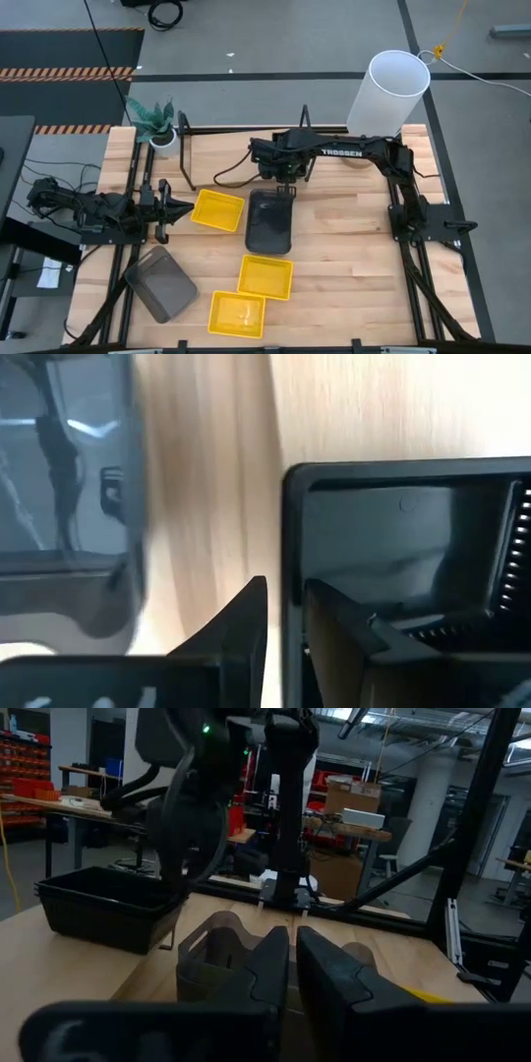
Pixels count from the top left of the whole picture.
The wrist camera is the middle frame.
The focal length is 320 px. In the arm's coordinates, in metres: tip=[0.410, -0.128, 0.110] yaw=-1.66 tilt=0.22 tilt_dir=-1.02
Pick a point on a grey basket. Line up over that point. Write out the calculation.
Grey basket: pixel (34, 471)
Spot straight below the gripper: (244, 519)
Offset right in the picture ~ -0.119 m
Offset up in the picture ~ 0.037 m
Picture right, in the arm's axes = (cos(yaw), sin(yaw)) = (cos(-1.66), sin(-1.66)) = (-0.089, -0.996)
Picture up, in the arm's axes = (-sin(yaw), cos(yaw)) = (0.996, -0.089)
Move = offset right * picture right + offset up * picture up = -0.119 * (-0.089, -0.996) + 0.037 * (0.996, -0.089) = (0.047, 0.115) m
Target = tip + move = (0.410, -0.128) + (0.047, 0.115) = (0.457, -0.013) m
Length of the move = sqrt(0.047**2 + 0.115**2) = 0.124 m
Lined up to begin with (within 0.02 m)? 0.124 >= 0.02, so no
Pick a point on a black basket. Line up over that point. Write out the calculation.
Black basket: pixel (418, 551)
Spot straight below the gripper: (244, 519)
Offset right in the picture ~ 0.107 m
Offset up in the picture ~ -0.015 m
Picture right, in the arm's axes = (cos(yaw), sin(yaw)) = (cos(-1.66), sin(-1.66)) = (-0.089, -0.996)
Picture up, in the arm's axes = (-sin(yaw), cos(yaw)) = (0.996, -0.089)
Move = offset right * picture right + offset up * picture up = 0.107 * (-0.089, -0.996) + (-0.015) * (0.996, -0.089) = (-0.024, -0.105) m
Target = tip + move = (0.410, -0.128) + (-0.024, -0.105) = (0.386, -0.233) m
Length of the move = sqrt((-0.024)**2 + (-0.105)**2) = 0.108 m
Lined up to begin with (within 0.02 m)? 0.108 >= 0.02, so no
